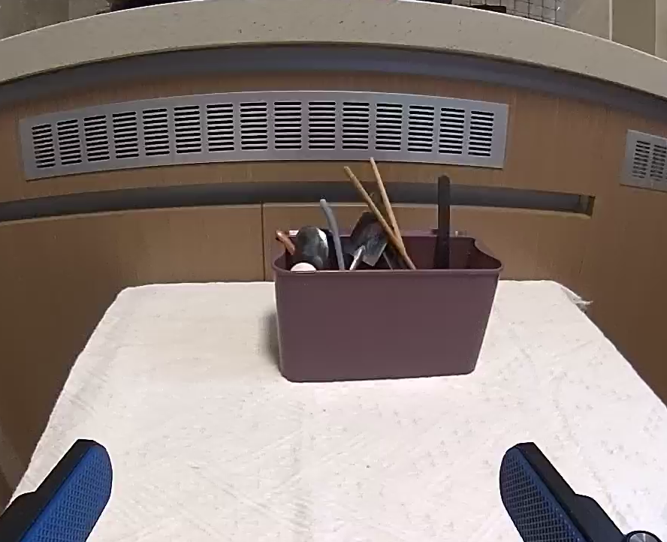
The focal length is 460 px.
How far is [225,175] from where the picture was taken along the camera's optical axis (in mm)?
513

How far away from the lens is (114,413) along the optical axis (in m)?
0.33

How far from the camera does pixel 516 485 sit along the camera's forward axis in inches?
3.87

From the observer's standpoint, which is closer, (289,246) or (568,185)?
(289,246)

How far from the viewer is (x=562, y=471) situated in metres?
0.29

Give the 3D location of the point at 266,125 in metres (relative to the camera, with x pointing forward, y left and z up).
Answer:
(0.494, 0.073, 0.163)

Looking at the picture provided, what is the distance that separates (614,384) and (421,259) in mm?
230

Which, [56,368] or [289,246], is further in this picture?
[56,368]

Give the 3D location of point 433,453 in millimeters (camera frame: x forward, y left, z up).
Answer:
(314, -75, -131)

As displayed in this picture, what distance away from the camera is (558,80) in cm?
49.3

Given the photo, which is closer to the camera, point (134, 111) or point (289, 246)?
point (289, 246)

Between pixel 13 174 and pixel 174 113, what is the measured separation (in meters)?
0.23

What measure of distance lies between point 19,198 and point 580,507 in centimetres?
63.4

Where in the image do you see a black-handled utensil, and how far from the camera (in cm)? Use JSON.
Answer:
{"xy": [443, 220], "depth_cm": 41.9}

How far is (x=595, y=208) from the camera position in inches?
22.23

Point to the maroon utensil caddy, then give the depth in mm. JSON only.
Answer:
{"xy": [381, 317], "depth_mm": 364}

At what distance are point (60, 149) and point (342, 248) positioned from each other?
1.203 ft

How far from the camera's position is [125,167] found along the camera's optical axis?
1.628 feet

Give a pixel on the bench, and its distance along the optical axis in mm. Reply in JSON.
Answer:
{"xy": [340, 513], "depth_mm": 263}

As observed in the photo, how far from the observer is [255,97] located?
0.48 metres
